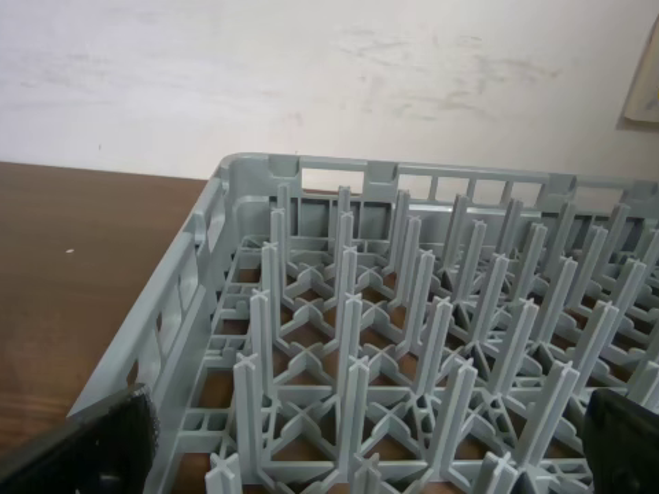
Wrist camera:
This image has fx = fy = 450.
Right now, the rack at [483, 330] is twenty-eight centimetres from the gripper tips.
